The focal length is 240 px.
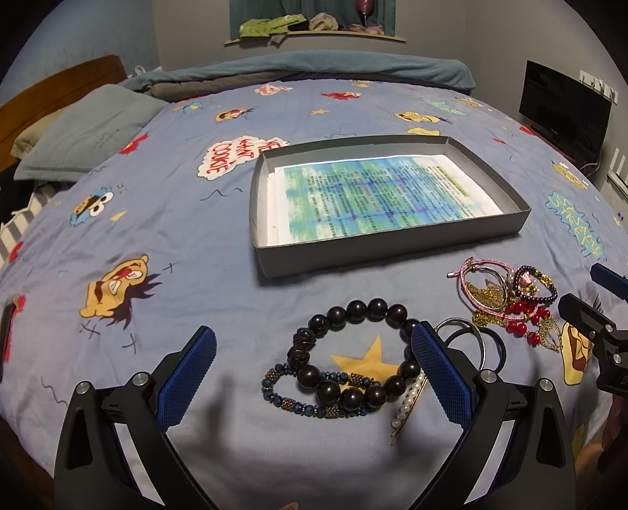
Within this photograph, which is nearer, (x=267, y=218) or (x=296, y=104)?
(x=267, y=218)

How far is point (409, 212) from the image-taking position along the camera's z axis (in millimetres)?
243

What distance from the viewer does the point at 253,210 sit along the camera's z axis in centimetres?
21.9

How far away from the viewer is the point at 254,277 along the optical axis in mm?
204

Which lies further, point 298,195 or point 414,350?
point 298,195

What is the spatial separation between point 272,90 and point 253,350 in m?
0.903

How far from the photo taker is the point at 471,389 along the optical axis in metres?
0.058

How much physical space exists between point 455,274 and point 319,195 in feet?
0.557

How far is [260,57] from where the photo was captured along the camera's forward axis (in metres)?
0.820

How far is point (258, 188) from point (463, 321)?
0.240 meters

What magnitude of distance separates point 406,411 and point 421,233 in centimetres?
13.5

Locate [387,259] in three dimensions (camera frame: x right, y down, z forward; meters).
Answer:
(0.063, 0.000, 0.199)

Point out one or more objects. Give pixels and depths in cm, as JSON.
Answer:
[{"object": "pearl hair clip", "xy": [408, 404], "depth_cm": 12.6}, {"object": "blue cartoon-print bedsheet", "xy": [165, 220], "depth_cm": 26.5}]

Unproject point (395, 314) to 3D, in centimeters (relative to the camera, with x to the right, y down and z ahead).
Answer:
(5.7, 3.8, 16.0)

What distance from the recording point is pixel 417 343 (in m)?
0.104

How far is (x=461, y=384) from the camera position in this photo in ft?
0.203

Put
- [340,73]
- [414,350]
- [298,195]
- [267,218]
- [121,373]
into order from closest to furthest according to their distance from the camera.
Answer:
[414,350] → [121,373] → [267,218] → [298,195] → [340,73]

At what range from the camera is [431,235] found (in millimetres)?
186
